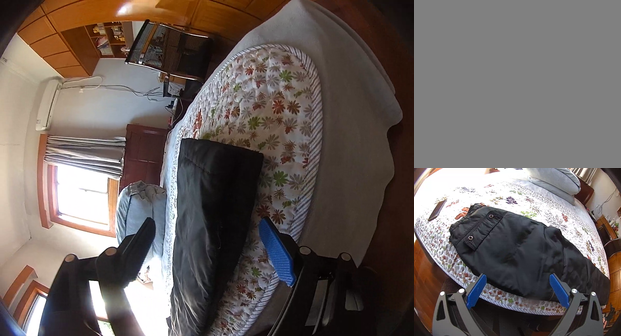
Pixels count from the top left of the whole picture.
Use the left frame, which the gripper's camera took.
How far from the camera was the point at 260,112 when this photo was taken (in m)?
0.15

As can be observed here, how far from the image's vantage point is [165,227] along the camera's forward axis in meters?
1.12

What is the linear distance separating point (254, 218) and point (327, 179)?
84mm

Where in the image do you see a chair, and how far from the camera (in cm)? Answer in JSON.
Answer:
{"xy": [171, 49], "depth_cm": 90.1}

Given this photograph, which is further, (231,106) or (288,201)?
(231,106)

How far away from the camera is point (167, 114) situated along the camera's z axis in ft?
6.89

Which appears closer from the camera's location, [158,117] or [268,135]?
[268,135]

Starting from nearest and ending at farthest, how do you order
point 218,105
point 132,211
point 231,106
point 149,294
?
1. point 231,106
2. point 218,105
3. point 132,211
4. point 149,294

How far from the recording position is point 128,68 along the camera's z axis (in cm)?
187.6

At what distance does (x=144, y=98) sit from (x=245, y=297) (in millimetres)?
2466

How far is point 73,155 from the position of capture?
1.66 metres

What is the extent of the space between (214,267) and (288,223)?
8.4 centimetres

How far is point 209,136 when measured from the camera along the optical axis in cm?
25.4

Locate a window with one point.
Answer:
(83, 193)

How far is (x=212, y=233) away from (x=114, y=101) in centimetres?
254.1

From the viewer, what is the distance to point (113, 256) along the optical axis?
0.209 ft

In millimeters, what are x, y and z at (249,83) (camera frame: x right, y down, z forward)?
(51, -110, 159)

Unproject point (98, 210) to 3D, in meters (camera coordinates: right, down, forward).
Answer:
(-1.751, 0.559, 2.094)

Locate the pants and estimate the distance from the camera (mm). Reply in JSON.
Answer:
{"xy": [214, 201], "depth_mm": 138}

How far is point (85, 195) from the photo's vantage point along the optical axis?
6.586 ft

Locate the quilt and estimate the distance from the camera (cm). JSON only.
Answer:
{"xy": [279, 108], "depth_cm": 13.3}
